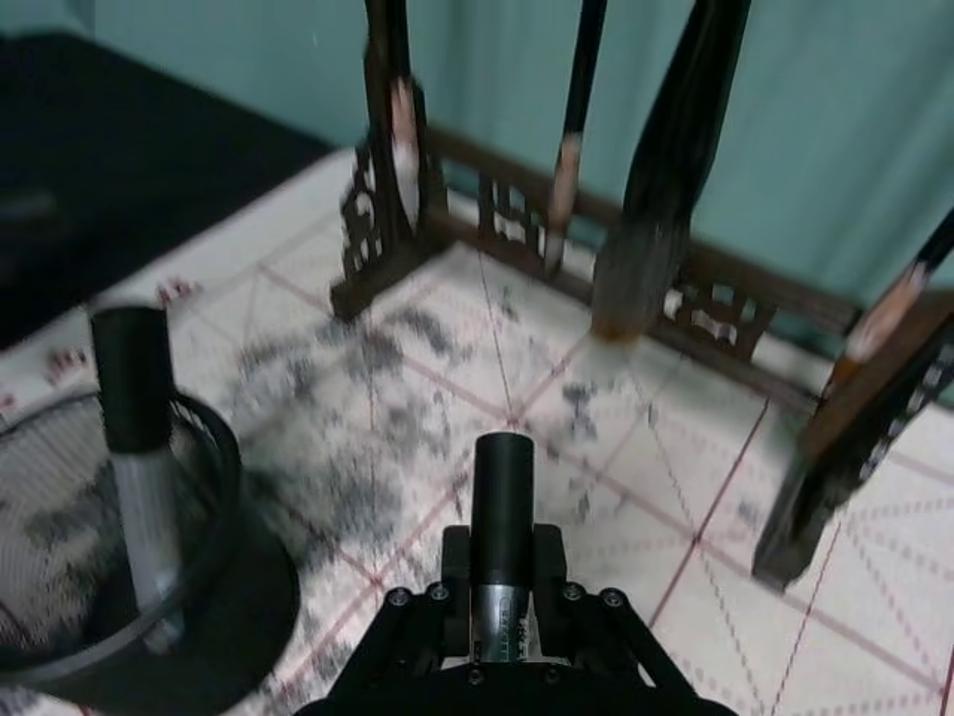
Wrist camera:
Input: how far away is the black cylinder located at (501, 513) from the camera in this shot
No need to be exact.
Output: 16 cm.
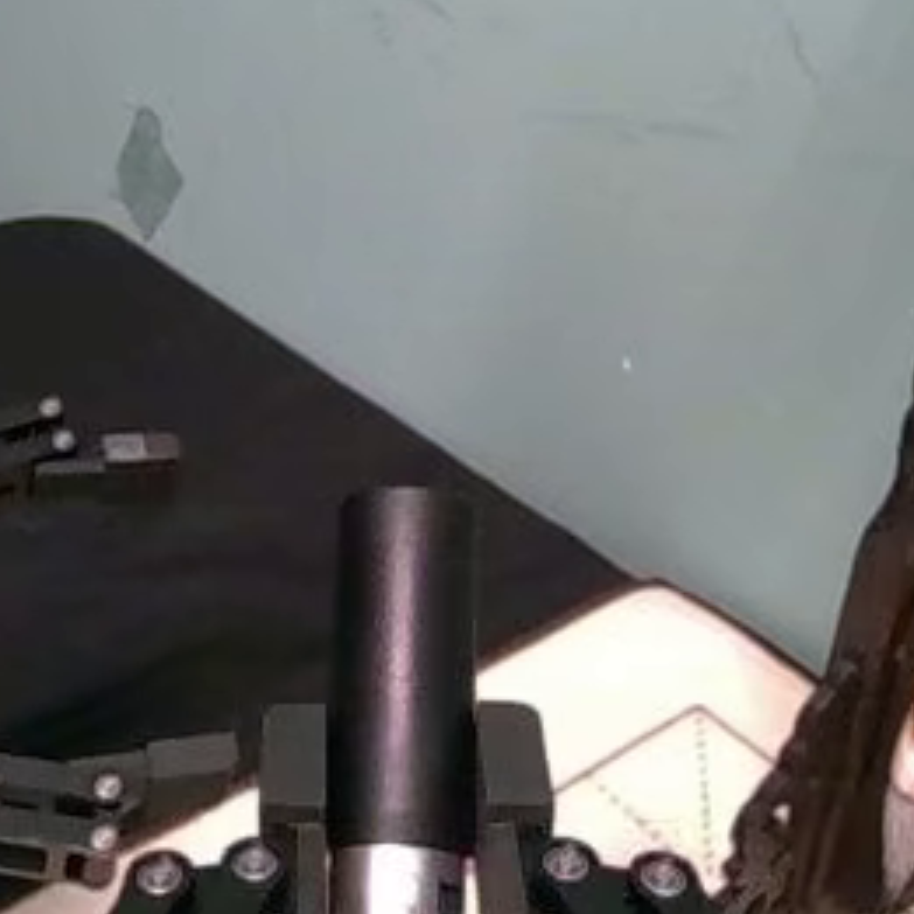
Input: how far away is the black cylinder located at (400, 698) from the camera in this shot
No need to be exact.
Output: 16 cm.
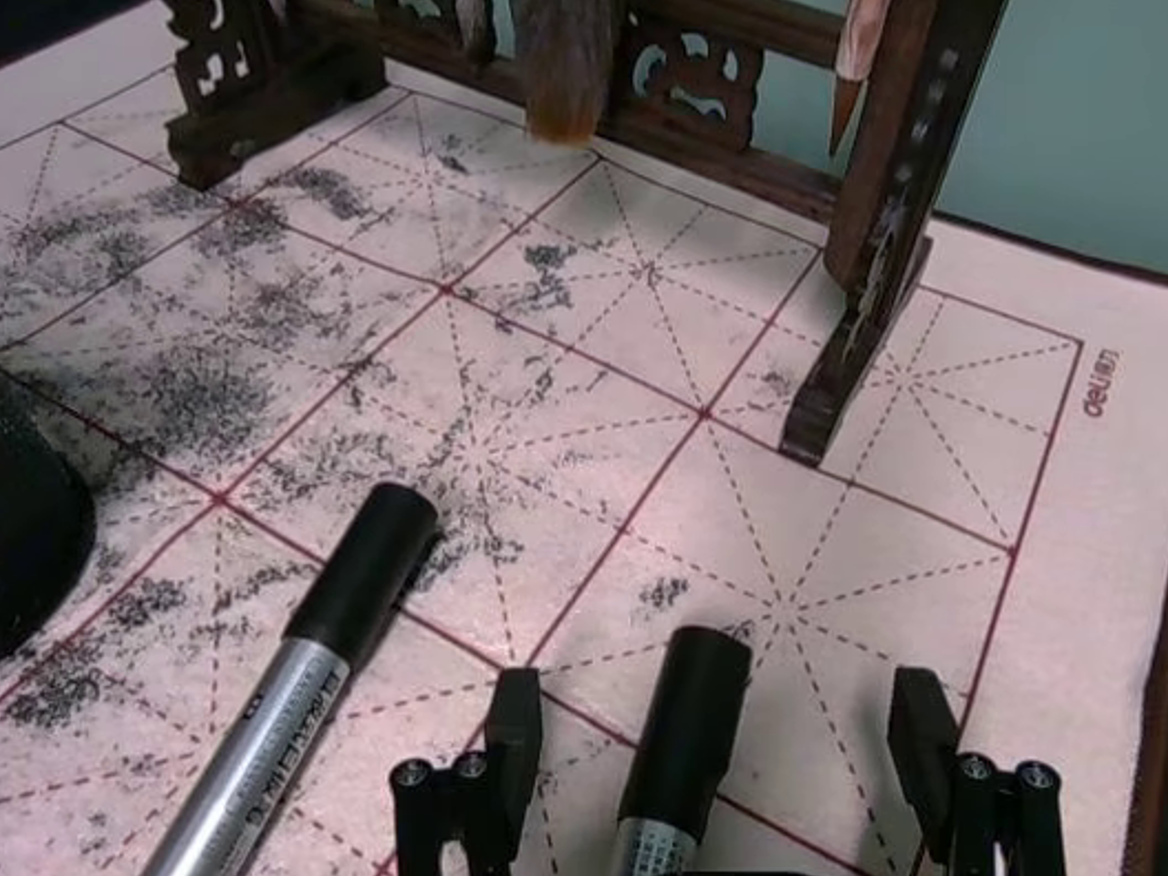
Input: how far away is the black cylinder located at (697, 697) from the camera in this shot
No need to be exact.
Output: 19 cm.
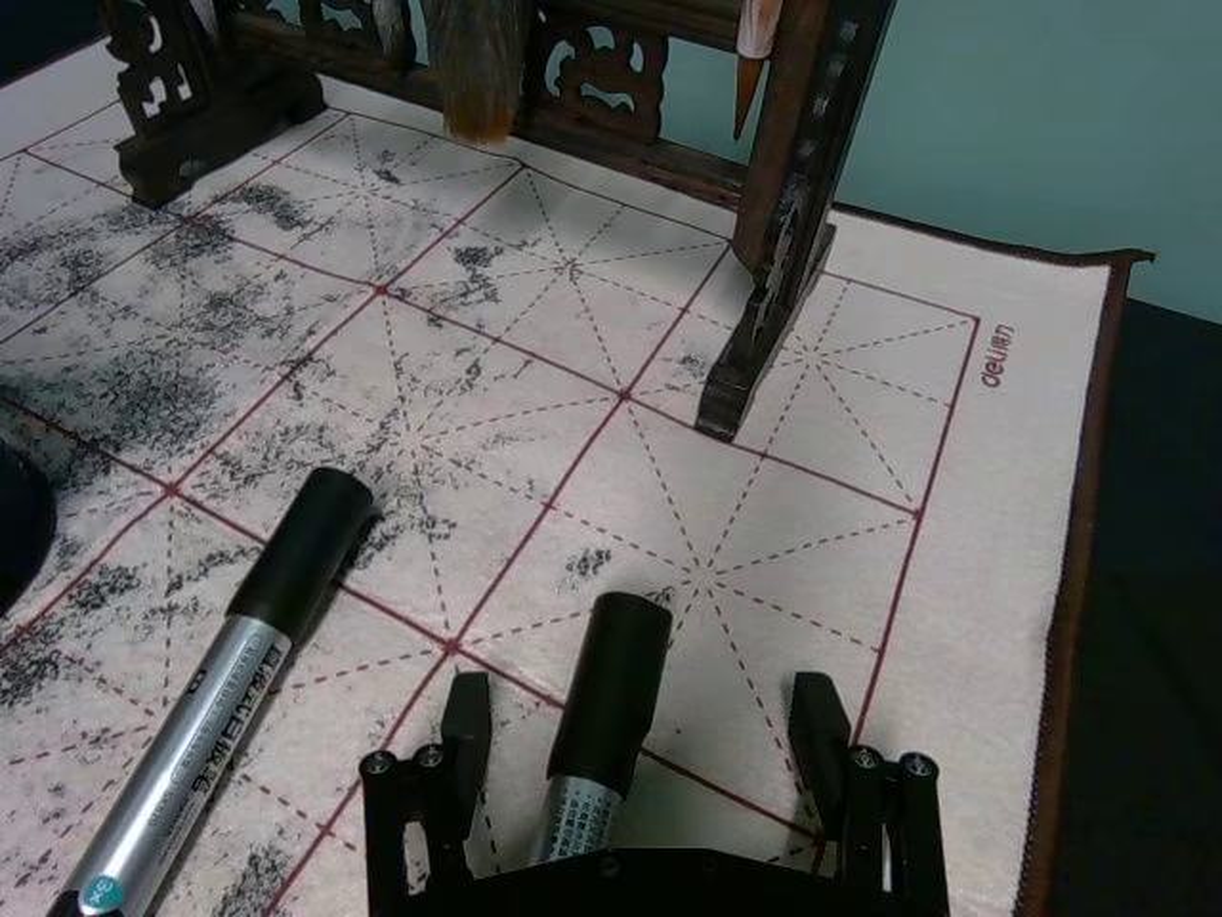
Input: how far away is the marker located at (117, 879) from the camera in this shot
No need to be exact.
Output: 15 cm.
